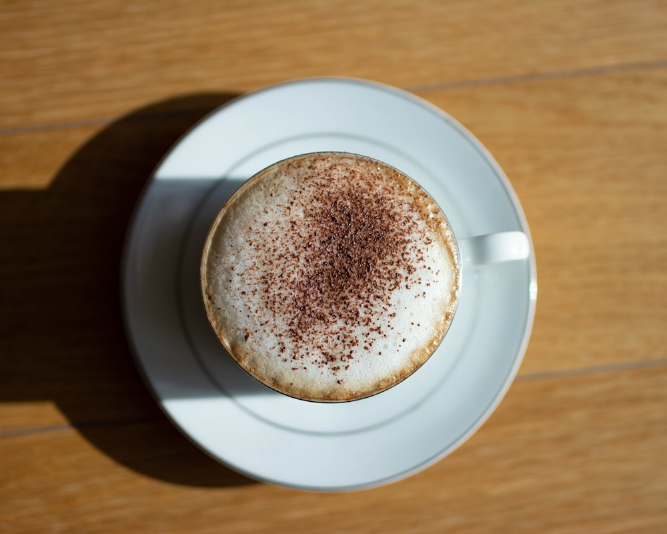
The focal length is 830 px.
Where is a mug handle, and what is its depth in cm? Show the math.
Position in the image: (493, 248)
Edges: (459, 253), (529, 243)
Size in the image = √((529 − 459)² + (253 − 243)²) = 71 px
True size ≈ 2.4 cm
Depth = focal length × true size ÷ size in the image = 830 × 2.4 ÷ 71 = 28.1 cm
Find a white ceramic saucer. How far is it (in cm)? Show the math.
Position in the image: (265, 412)
Edges: (275, 88), (369, 485)
Size in the image = √((369 − 275)² + (485 − 88)²) = 408 px
True size ≈ 15.6 cm
Depth = focal length × true size ÷ size in the image = 830 × 15.6 ÷ 408 = 31.7 cm
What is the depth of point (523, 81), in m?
0.349
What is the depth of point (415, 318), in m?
0.286
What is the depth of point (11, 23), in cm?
34.2
